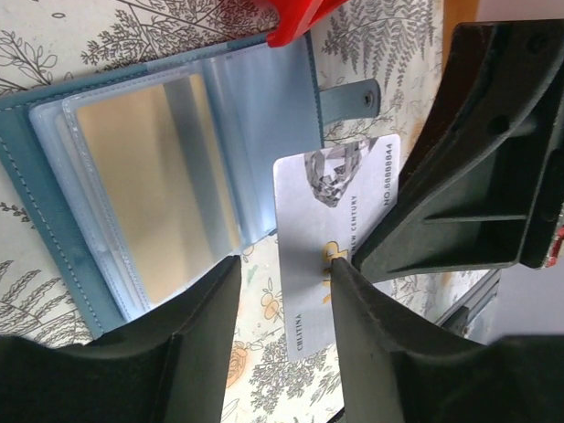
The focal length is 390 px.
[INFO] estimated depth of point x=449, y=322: 54 centimeters
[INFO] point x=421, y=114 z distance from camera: 35 centimeters
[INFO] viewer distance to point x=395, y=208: 15 centimeters
